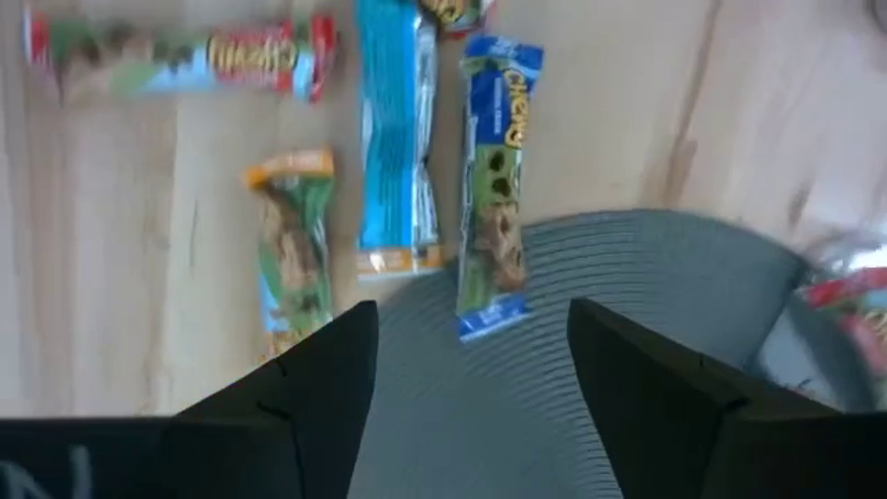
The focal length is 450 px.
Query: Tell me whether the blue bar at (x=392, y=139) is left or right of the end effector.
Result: Left.
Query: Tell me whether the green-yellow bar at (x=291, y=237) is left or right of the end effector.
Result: Left.
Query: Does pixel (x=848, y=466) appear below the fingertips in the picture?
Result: Yes.
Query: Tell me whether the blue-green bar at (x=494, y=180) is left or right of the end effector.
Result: Right.
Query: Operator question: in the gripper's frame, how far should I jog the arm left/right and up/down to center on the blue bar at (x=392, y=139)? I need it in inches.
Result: Left: 1.2 inches, then up: 1.2 inches.
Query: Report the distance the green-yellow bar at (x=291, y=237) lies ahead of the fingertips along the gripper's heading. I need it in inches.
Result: About 3.7 inches.
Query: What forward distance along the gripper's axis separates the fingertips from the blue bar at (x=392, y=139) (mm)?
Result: About 102 millimeters.
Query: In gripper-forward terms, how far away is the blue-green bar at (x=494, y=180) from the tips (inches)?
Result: About 3.6 inches.
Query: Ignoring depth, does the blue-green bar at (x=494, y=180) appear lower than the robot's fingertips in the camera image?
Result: No.
